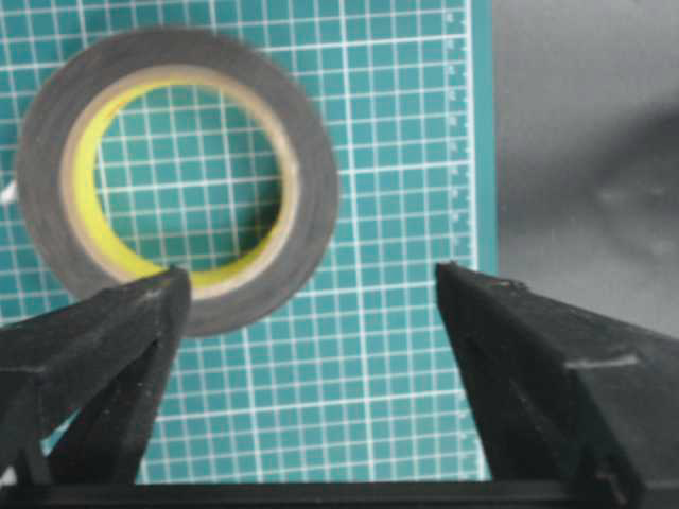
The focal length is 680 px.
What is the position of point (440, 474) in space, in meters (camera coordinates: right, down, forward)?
(0.051, 0.101, 0.301)

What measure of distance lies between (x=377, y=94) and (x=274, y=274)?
0.267ft

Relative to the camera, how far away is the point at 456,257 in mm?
281

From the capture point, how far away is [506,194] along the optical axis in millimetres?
277

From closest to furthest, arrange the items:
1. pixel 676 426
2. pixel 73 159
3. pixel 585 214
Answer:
1. pixel 676 426
2. pixel 73 159
3. pixel 585 214

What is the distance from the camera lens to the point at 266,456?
0.970 feet

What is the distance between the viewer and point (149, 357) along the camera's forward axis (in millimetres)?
140

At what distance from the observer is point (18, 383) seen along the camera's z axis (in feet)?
0.296

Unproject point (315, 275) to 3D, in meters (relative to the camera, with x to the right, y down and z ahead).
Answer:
(-0.005, 0.010, 0.279)

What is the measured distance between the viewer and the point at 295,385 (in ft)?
0.949

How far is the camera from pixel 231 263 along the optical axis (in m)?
0.276

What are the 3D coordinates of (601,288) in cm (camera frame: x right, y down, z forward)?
(11.7, 1.7, 28.9)

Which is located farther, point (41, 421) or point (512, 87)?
point (512, 87)

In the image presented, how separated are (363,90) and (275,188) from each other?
5.2 cm

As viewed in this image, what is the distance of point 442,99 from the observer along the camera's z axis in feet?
0.876

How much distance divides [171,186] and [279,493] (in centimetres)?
20.0

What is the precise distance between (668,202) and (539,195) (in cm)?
5.6

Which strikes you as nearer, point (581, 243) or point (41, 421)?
point (41, 421)

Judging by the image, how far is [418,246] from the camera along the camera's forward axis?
279 mm

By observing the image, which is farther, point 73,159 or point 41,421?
point 73,159

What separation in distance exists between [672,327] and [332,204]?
0.547 feet

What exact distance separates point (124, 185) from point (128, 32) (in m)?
0.062

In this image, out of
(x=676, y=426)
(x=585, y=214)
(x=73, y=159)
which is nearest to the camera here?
(x=676, y=426)
